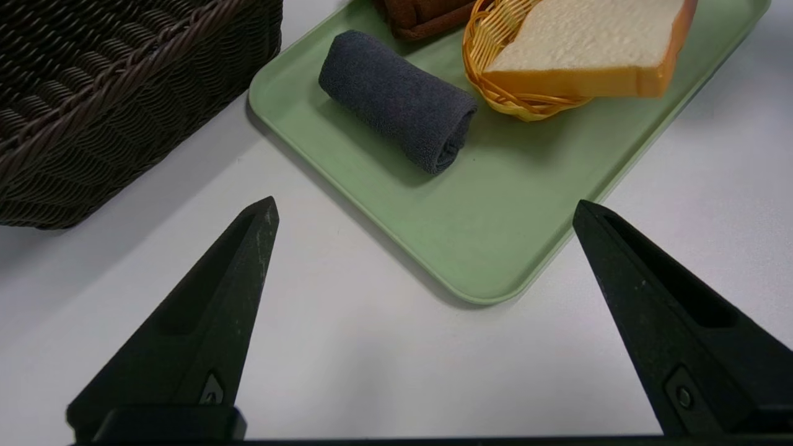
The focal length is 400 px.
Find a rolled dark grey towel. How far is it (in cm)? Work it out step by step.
Location: (397, 99)
Endpoints: (325, 60), (464, 142)
Size in the image = sqrt((464 - 325)^2 + (142 - 60)^2) = 161 px
Actual size: about 11.7 cm
Distance = focal length * actual size / size in the image = 400 * 11.7 / 161 = 29.1 cm
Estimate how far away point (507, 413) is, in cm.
23.7
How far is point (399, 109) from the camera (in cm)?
26.5
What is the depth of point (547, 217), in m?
0.28
